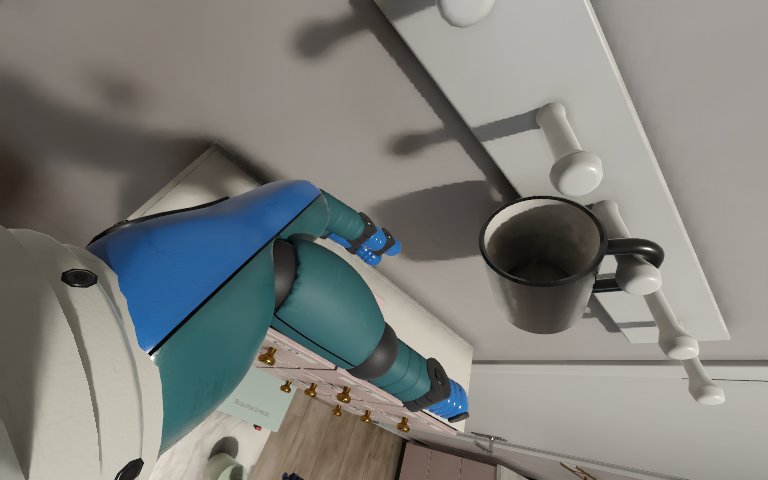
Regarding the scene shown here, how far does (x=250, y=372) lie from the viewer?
758mm

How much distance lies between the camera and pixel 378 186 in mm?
323

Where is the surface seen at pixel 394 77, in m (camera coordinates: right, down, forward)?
(0.008, -0.129, 0.229)

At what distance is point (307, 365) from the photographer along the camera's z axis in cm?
40.2

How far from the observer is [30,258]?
0.039m

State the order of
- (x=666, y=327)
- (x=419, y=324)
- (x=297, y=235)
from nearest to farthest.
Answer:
(x=297, y=235)
(x=666, y=327)
(x=419, y=324)

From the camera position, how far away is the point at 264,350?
1.363 feet

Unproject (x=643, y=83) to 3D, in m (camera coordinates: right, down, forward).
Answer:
(0.168, -0.101, 0.186)

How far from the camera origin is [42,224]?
0.811m

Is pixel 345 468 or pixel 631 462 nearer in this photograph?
pixel 631 462

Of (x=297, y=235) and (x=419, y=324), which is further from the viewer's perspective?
(x=419, y=324)

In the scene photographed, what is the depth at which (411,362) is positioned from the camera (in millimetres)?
110

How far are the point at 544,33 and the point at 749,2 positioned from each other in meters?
0.097

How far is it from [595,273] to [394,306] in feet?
1.028

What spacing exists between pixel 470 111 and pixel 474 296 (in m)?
0.295

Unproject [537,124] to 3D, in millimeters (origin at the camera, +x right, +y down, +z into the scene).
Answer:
(110, -83, 207)

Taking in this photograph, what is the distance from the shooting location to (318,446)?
1.725m

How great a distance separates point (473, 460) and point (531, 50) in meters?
2.089

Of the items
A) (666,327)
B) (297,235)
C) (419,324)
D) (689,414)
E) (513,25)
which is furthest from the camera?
(689,414)

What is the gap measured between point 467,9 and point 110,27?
13.81 inches

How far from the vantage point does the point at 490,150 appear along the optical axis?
9.16 inches

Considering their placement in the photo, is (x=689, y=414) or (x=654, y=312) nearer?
(x=654, y=312)

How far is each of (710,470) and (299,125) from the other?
4.051 feet
